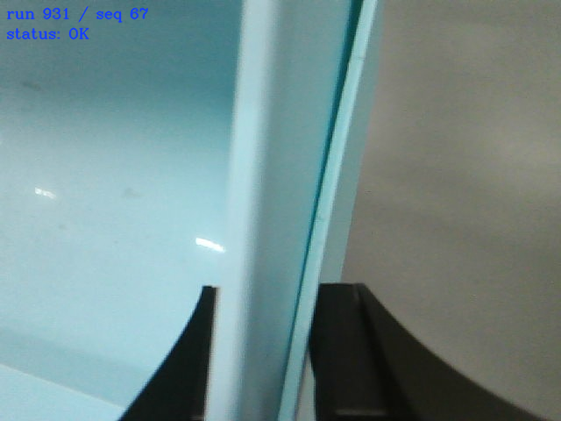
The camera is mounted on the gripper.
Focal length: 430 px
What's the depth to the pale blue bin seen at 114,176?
0.202 metres
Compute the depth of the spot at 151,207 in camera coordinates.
0.199 metres
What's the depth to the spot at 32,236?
0.210 metres
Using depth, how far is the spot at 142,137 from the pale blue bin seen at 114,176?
0.022 metres
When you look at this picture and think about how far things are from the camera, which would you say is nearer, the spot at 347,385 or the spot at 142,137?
the spot at 347,385
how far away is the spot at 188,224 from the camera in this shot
0.198 metres
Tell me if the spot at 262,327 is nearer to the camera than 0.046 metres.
no
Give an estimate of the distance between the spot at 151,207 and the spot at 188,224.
0.019 metres
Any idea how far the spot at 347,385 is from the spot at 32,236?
0.186 metres
